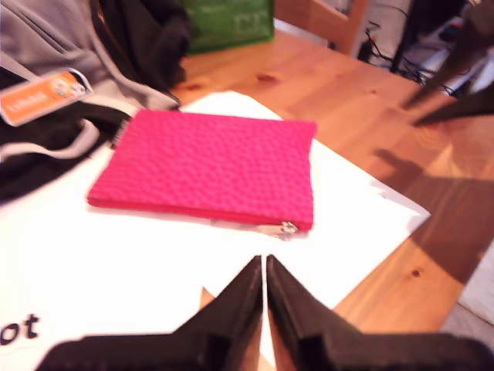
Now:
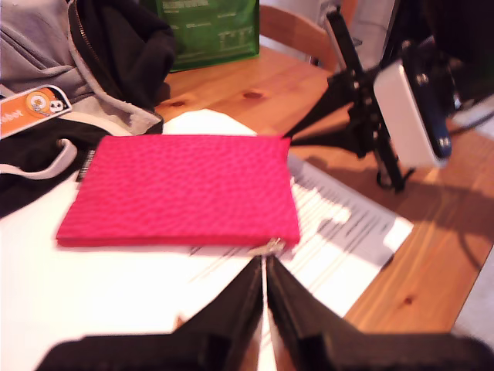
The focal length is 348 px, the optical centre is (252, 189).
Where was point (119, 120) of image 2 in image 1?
[137, 103]
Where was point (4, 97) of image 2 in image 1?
[27, 80]
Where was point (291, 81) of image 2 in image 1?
[305, 65]
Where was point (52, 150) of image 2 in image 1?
[74, 130]
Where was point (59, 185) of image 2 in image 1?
[82, 165]
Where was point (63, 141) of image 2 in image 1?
[85, 122]
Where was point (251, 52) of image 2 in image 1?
[265, 36]
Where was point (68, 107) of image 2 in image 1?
[89, 90]
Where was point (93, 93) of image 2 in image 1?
[111, 77]
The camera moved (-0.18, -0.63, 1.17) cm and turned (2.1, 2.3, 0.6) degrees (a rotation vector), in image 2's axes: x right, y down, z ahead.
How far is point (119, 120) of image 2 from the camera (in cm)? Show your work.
In image 1: (137, 103)
Lens distortion: small
Corrected for the turn = (137, 103) rotated by (-2.1, -2.3, -0.6) degrees = (121, 117)
Disparity in y = 117 - 120 = -3 px, too small to triangulate
Estimated depth ~ 42.5 cm
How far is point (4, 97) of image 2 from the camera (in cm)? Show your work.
In image 1: (27, 80)
Lens distortion: small
Corrected for the turn = (27, 80) rotated by (-2.1, -2.3, -0.6) degrees = (8, 94)
Disparity in x = 8 - 4 = 4 px, too small to triangulate
Estimated depth ~ 38.1 cm
